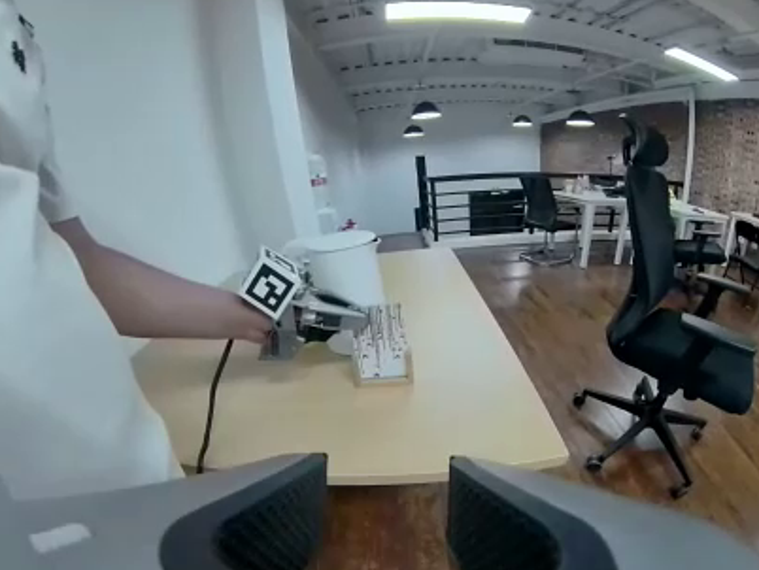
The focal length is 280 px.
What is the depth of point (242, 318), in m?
0.370
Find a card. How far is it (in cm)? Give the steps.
Location: (386, 340)
Opposite edges: (375, 307), (383, 382)
Span in pixels = √((383 - 375)² + (382 - 307)²) = 75 px
Real span ≈ 12.9 cm
Depth = focal length × real span / span in pixels = 280 × 12.9 / 75 = 48.2 cm
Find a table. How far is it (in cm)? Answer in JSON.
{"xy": [440, 404], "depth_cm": 42.3}
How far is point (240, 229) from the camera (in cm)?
129.0
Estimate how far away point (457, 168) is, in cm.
471.7
